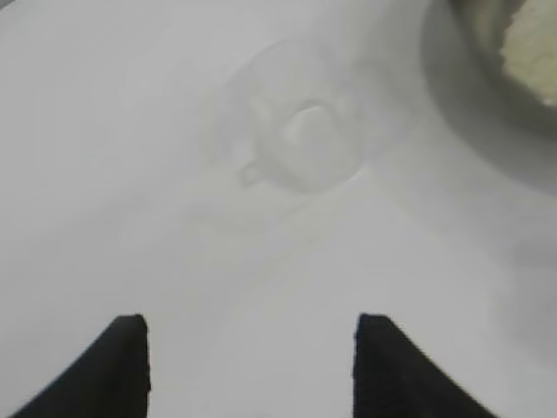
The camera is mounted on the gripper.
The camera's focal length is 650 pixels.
**is the point at 39,132 behind the point at 312,343 depth-wise**
Yes

**is the point at 135,356 behind the point at 334,69 depth-wise**
No

**is the point at 80,6 behind the point at 203,390 depth-wise**
Yes

**Give the depth of the point at 406,179 relative to the camera. (in millimetres)**
The z-distance from the camera to the point at 406,179 is 401 mm.

**Say how far the point at 203,390 is from the point at 406,179. (in millimetres)**
distance from the point at 203,390 to the point at 406,179 is roughly 174 mm

**What is the distance between the point at 334,69 and the point at 39,132, measured point to point? (in millimetres)**
Between the point at 334,69 and the point at 39,132, the distance is 213 mm.

**How far is the point at 80,6 from the point at 312,343? (in millimetres)**
From the point at 80,6 to the point at 312,343 it is 312 mm.

